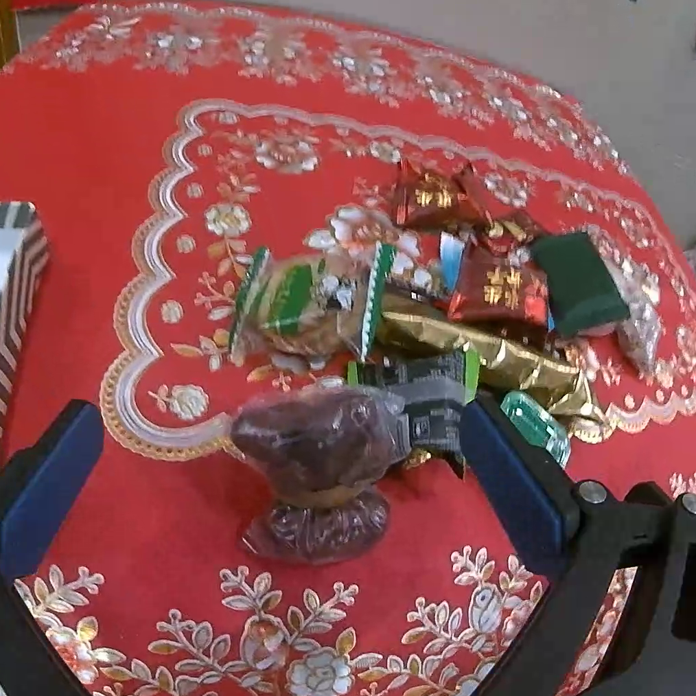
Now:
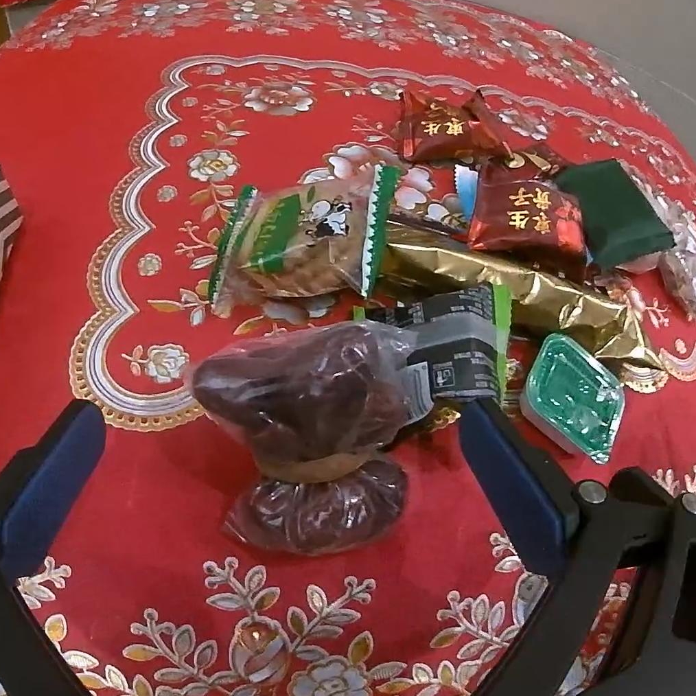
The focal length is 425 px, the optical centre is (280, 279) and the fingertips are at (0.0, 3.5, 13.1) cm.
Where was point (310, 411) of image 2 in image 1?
[324, 456]
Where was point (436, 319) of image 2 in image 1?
[417, 380]
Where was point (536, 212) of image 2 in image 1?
[508, 290]
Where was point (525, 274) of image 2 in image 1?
[493, 342]
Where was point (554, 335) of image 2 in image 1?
[514, 393]
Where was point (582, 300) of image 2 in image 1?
[540, 366]
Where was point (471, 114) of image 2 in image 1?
[460, 186]
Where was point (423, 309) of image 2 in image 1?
[406, 371]
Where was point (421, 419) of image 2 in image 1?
[401, 460]
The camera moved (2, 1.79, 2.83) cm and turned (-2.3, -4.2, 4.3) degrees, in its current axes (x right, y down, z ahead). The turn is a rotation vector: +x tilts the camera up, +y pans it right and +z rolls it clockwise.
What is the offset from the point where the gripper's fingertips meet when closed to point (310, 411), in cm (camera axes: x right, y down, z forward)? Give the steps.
Match in image 1: (324, 456)
Lens distortion: small
With the camera's turn undone = (324, 456) rotated by (2.3, 4.2, -4.3) degrees = (367, 433)
Disparity in x = 367 − 310 = 57 px
Pixels from centre = 367 − 280 = 87 px
Depth = (focal length × move right − pixels from centre × move ahead) / disparity = (425 × 2 − 87 × 2.83) / 57 = (850 − 246.21) / 57 = 603.79 / 57 = 10.6 cm
Right of the camera = (x − centre x) × depth / focal length = (310 − 280) × 10.6 / 425 = 0.7 cm
Down from the camera = (y − centre y) × depth / focal length = (411 − 279) × 10.6 / 425 = 3.3 cm
From the fingertips = (right, down, depth) − fingertips = (0.7, 3.3, 10.6) − (0.0, 3.5, 13.1) = (0.7, -0.2, -2.5) cm
If I closed now, would that point be between the fingertips? yes
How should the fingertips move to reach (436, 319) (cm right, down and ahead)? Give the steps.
Match in image 1: (417, 380)
Lens distortion: too large to triangulate
Depth by eye ≈ 14.1 cm
Right of the camera ≈ 5.5 cm
Down from the camera ≈ 1.4 cm
From the fingertips = (right, down, depth) − fingertips = (5.5, 1.4, 14.1) − (0.0, 3.5, 13.1) = (5.5, -2.1, 1.0) cm
If I closed now, would that point be between the fingertips? no
